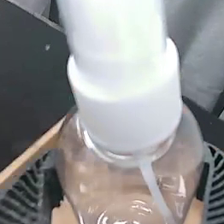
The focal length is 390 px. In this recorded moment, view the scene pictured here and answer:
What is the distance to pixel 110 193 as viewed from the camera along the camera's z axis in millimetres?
112

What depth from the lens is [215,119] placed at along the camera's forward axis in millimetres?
476

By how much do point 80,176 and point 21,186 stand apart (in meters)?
0.02

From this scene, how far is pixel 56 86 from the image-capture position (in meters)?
0.45

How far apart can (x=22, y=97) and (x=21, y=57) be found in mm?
81

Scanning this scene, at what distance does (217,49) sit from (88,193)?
0.55 meters

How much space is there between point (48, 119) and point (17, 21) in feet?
0.70

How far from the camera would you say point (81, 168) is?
0.11m

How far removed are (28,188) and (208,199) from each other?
4.9 cm

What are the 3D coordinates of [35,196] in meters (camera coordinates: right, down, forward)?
(-0.020, 0.023, 0.107)

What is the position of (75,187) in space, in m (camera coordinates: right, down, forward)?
(-0.011, 0.022, 0.117)

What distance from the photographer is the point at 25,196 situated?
106 mm

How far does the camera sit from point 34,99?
0.42 metres

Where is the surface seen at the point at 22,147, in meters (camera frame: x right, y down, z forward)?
(-0.082, 0.033, 0.366)

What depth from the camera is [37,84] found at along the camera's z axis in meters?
0.45

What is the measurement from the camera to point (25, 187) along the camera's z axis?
0.358 ft

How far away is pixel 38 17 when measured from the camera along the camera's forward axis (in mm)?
575
